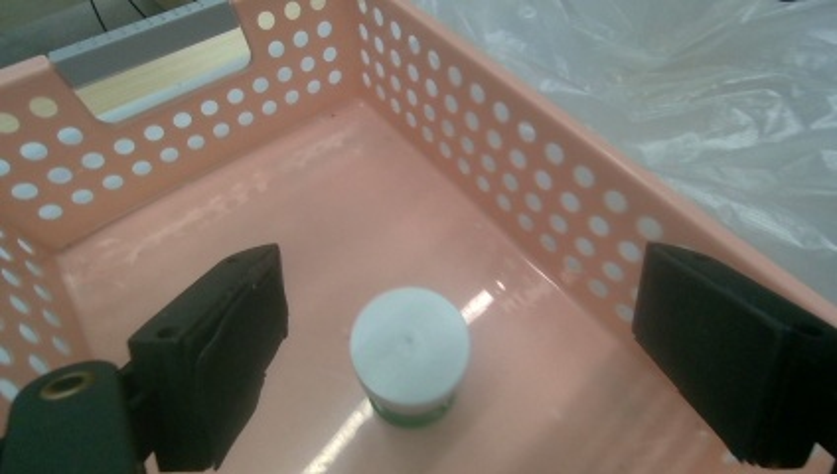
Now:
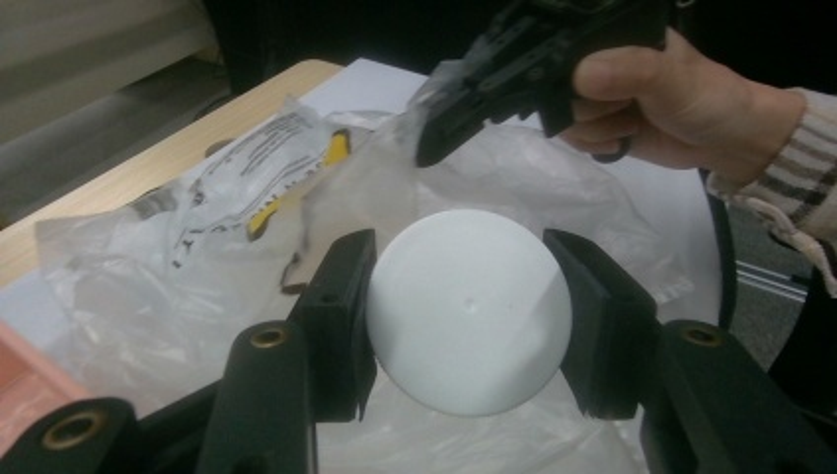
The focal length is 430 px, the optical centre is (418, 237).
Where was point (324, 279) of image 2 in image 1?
on the gripper
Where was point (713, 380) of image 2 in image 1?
on the gripper
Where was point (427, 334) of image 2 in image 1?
moved
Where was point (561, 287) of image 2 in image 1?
moved
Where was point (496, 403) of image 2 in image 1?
moved
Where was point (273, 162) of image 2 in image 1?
out of view
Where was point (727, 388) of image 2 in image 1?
on the gripper
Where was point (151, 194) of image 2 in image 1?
out of view
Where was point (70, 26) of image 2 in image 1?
out of view
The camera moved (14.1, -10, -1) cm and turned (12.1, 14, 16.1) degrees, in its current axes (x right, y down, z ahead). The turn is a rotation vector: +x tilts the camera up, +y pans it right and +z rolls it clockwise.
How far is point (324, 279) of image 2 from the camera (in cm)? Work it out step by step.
In image 1: it moves with the camera, so can't triangulate
Depth: about 7.8 cm
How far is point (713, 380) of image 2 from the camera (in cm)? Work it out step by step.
In image 1: it moves with the camera, so can't triangulate
Depth: about 5.4 cm
